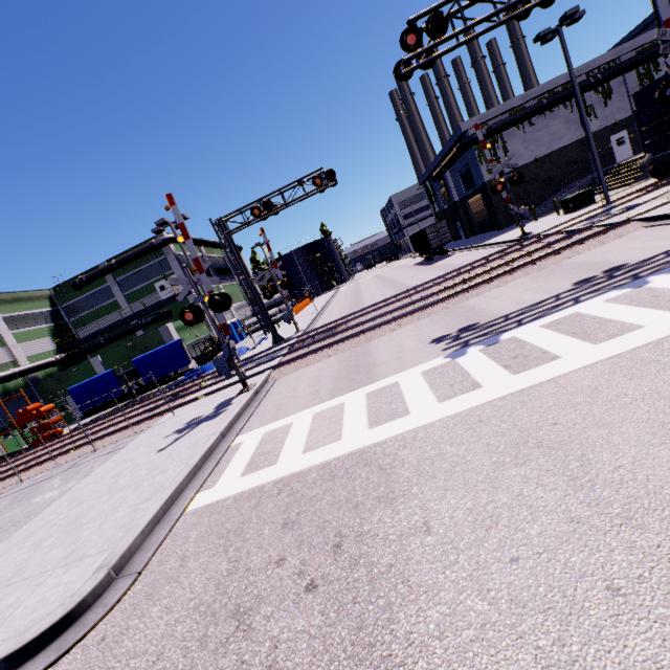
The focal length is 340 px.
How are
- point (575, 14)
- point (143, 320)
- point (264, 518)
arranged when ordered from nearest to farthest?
point (264, 518)
point (575, 14)
point (143, 320)

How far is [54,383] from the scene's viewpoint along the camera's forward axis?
112 feet

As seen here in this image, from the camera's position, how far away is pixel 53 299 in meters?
40.4

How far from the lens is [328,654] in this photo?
9.37 ft

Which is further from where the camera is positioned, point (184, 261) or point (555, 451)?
point (184, 261)

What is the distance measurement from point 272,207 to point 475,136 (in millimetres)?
22541

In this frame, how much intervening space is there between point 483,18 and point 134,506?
1605 cm

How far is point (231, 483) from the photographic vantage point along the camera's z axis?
6652 mm

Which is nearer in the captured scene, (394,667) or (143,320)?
(394,667)

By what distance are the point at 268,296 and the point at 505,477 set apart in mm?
20479

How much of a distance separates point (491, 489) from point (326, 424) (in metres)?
4.13

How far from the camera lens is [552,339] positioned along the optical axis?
6.66m

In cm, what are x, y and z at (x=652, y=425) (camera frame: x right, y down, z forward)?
(349, 99, 368)

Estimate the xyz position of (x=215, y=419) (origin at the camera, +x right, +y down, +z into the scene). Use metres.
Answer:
(-3.87, 2.72, 10.81)

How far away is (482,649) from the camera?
2.44 metres

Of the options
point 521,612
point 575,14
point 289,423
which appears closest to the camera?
point 521,612

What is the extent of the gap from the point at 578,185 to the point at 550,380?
109 feet

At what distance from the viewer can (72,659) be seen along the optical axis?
4.04 meters

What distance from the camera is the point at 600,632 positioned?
2256 millimetres

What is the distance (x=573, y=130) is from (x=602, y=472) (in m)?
40.3

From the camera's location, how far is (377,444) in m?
5.72

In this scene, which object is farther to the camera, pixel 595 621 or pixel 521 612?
pixel 521 612

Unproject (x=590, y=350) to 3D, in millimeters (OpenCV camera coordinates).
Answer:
(4337, 257, 5676)
